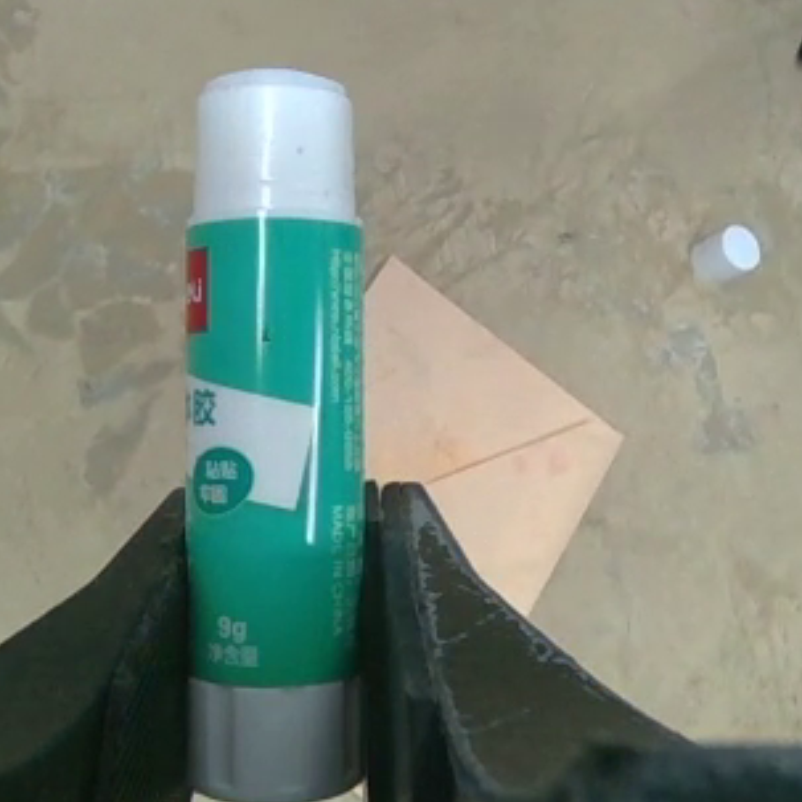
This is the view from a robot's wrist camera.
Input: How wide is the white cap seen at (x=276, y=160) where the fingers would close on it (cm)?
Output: 1.6 cm
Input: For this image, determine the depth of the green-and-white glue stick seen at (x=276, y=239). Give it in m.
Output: I'd say 0.115 m.
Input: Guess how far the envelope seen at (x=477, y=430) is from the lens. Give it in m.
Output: The depth is 0.410 m.
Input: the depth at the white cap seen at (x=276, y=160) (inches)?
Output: 4.6 in.
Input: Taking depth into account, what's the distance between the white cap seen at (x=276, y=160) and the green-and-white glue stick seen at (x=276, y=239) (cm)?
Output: ~0.8 cm
